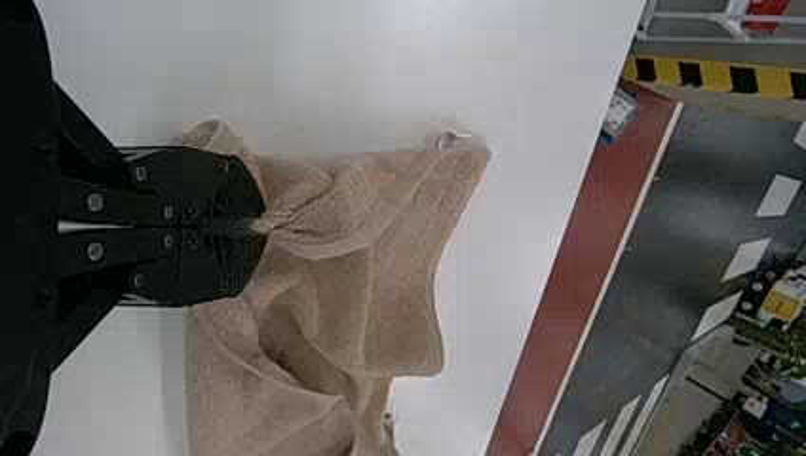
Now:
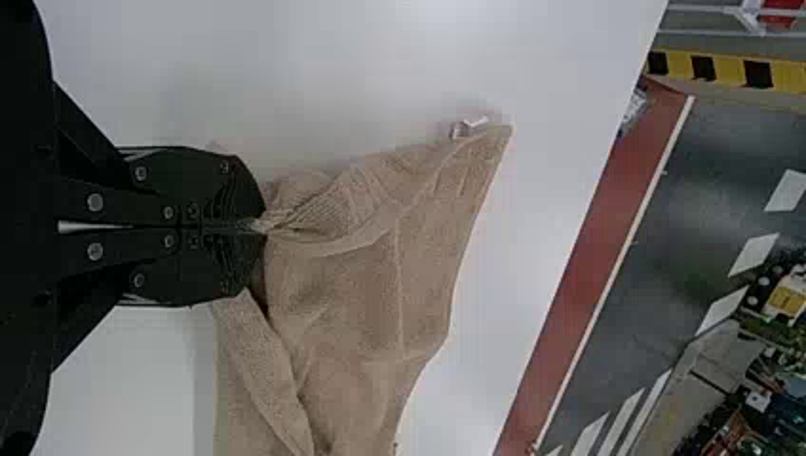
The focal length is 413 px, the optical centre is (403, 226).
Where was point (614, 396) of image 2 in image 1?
[611, 403]
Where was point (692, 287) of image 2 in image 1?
[685, 293]
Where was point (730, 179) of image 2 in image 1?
[721, 185]
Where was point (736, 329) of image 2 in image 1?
[731, 335]
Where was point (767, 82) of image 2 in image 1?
[752, 88]
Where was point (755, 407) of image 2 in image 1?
[752, 413]
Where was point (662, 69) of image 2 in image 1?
[650, 75]
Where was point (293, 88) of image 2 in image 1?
[263, 80]
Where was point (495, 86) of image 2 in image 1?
[473, 82]
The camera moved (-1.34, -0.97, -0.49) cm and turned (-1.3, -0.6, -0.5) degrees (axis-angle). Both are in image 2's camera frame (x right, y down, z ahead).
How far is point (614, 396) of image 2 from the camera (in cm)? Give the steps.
Same point in image 1: (611, 403)
Lens distortion: small
Without the rotation = (611, 403) rotated by (1.3, 0.6, 0.5) degrees = (613, 395)
Disparity in x = 613 - 614 = -1 px, too small to triangulate
Depth by eye: about 433.5 cm
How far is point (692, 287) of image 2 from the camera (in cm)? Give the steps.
Same point in image 1: (685, 293)
Lens distortion: small
Without the rotation = (685, 293) rotated by (1.3, 0.6, 0.5) degrees = (690, 286)
Disparity in x = 690 - 692 = -2 px, too small to triangulate
Depth by eye: about 453.7 cm
